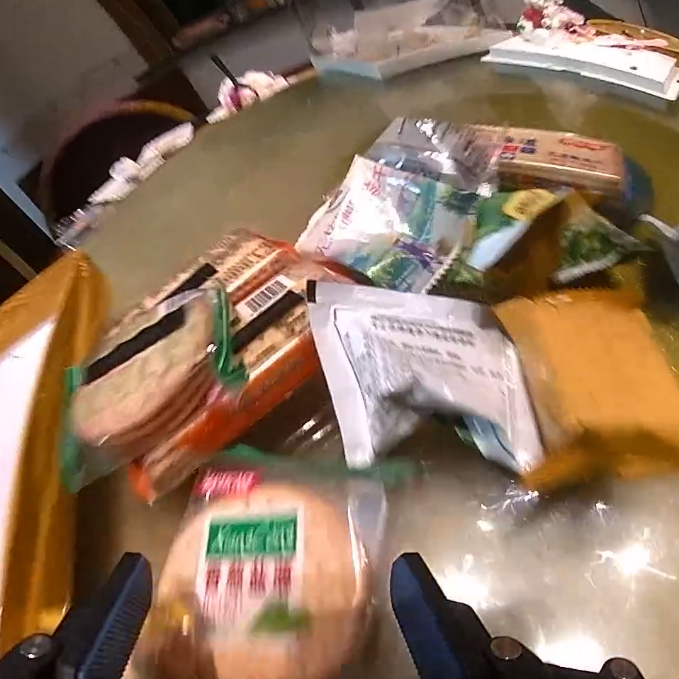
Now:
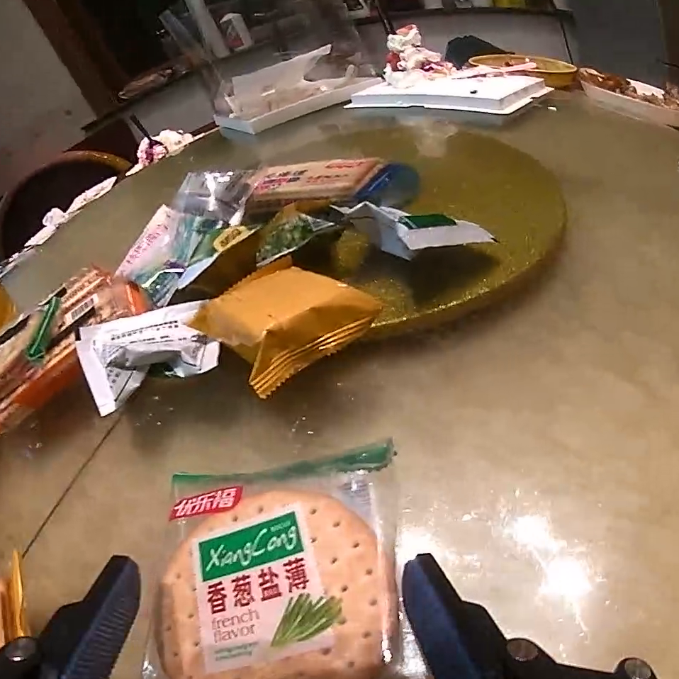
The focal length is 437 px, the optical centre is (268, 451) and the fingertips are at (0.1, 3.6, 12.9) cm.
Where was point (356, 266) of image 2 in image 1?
[642, 294]
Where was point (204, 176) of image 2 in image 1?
[421, 126]
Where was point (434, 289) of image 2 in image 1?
out of view
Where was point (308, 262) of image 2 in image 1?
[614, 290]
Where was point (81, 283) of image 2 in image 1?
[242, 258]
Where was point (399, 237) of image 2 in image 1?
out of view
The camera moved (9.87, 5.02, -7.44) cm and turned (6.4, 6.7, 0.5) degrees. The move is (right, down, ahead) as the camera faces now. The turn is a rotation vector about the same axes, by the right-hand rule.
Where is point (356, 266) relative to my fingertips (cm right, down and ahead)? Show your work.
Same point in image 1: (642, 294)
Lens distortion: too large to triangulate
Estimated depth ≈ 23.1 cm
Right of the camera ≈ 5.0 cm
Down from the camera ≈ -10.6 cm
From the fingertips = (right, down, depth) − fingertips = (5.0, -10.6, 23.1) − (0.1, 3.6, 12.9) = (4.9, -14.2, 10.2) cm
Would closing now pinch that exact spot? no
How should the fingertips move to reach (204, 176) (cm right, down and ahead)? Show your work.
Same point in image 1: (421, 126)
Lens distortion: too large to triangulate
Estimated depth ≈ 25.4 cm
Right of the camera ≈ -4.4 cm
Down from the camera ≈ -18.9 cm
From the fingertips = (right, down, depth) − fingertips = (-4.4, -18.9, 25.4) − (0.1, 3.6, 12.9) = (-4.5, -22.5, 12.5) cm
Would closing now pinch that exact spot? no
